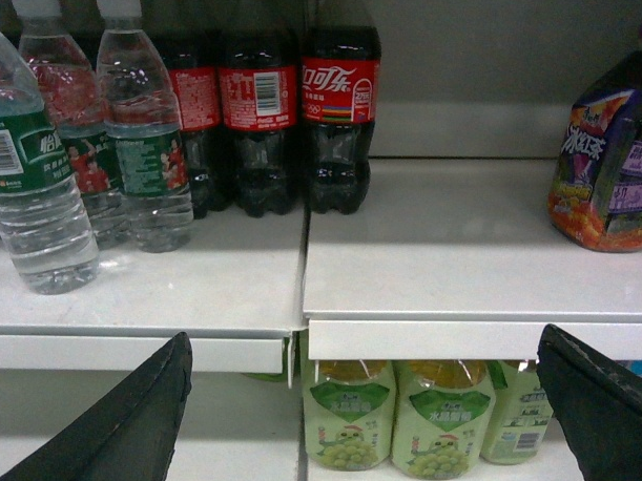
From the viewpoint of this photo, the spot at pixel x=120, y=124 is 35.2 cm away.
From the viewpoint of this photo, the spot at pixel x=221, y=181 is 47.3 cm away.
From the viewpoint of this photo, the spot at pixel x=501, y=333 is 31.9 cm away.
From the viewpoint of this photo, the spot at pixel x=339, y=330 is 31.5 cm away.
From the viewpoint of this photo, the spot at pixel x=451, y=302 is 32.9 cm away.
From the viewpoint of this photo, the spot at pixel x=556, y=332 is 9.3 cm away.
